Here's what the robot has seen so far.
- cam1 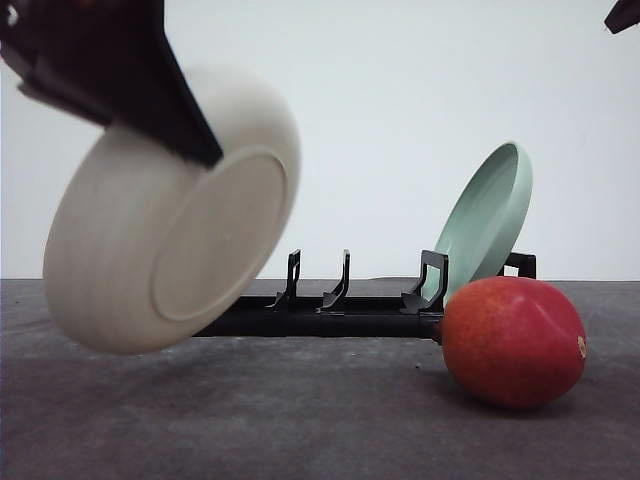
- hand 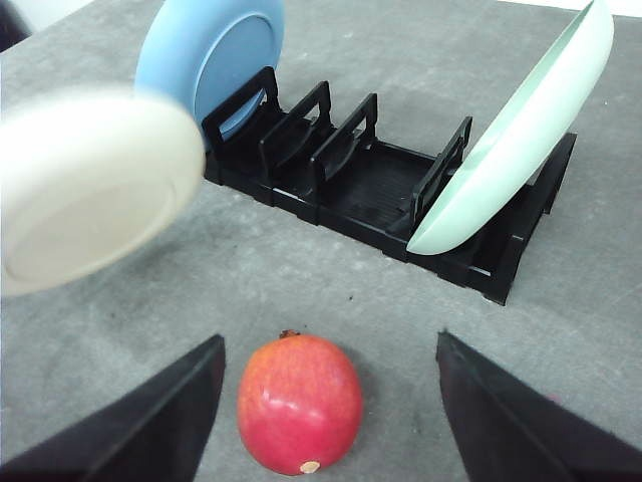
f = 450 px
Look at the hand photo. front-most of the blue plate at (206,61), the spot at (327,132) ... blue plate at (206,61)
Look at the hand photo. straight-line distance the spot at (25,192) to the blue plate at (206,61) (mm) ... 173
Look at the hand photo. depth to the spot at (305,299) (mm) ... 374
